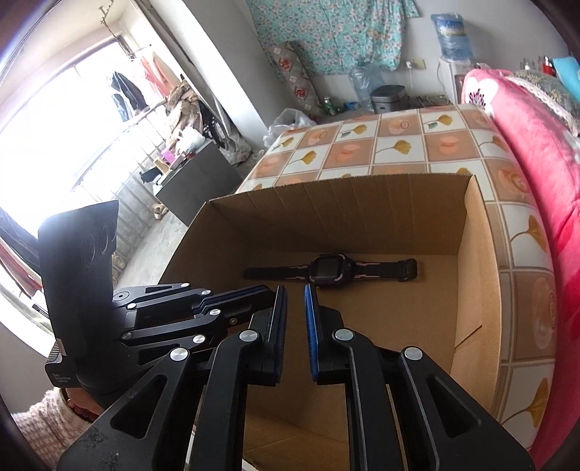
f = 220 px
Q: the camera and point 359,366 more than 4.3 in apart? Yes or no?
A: no
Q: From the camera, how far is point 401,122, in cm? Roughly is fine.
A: 41 cm
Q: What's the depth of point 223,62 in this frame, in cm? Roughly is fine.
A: 115 cm
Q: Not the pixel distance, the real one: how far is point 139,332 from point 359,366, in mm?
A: 123 mm
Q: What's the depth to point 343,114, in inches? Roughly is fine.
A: 65 in
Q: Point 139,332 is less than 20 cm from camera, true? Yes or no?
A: yes
